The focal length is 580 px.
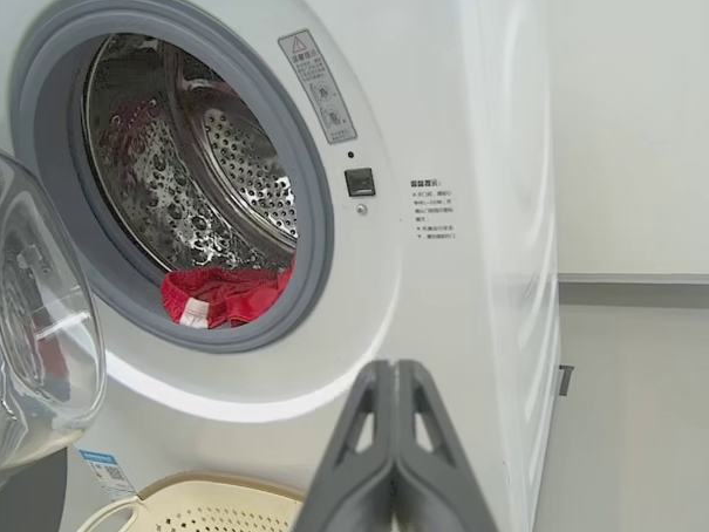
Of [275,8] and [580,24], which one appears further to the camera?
[580,24]

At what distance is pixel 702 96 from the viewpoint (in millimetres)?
852

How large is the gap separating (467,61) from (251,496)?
489 millimetres

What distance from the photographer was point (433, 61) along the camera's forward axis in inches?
15.20

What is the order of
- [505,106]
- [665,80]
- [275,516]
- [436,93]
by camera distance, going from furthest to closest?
[665,80]
[275,516]
[505,106]
[436,93]

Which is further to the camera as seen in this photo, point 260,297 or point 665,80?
point 665,80

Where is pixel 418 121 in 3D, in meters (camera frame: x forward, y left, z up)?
(0.404, -0.042, 0.094)

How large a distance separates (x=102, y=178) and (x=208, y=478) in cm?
34.1

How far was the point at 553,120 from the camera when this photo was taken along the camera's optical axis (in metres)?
0.944

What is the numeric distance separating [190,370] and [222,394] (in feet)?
0.139

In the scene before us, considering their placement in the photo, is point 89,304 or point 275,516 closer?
point 89,304

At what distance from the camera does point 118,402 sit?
0.659 meters

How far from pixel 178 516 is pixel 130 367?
0.185m

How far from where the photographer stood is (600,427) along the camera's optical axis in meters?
0.797

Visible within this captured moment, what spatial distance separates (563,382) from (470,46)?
66.4 cm

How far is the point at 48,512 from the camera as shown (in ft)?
1.413

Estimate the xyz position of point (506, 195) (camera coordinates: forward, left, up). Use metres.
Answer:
(0.488, -0.123, 0.057)

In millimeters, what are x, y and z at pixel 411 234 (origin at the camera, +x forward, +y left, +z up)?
(440, -42, 23)

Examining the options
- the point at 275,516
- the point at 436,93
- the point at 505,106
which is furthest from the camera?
the point at 275,516

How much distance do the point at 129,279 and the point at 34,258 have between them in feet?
0.629

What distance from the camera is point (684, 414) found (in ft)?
2.583

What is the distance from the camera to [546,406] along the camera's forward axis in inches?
30.46

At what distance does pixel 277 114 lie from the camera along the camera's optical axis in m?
0.455
